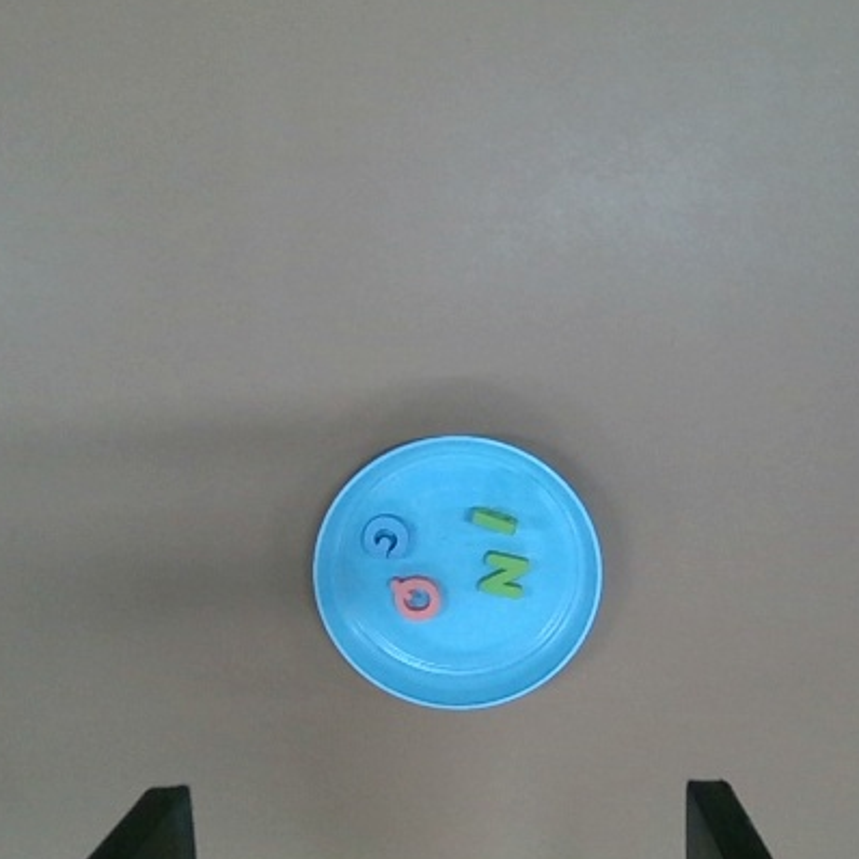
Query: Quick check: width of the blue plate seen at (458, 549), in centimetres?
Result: Something like 19.7 centimetres.
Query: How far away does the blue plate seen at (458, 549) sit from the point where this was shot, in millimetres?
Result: It's about 590 millimetres away.
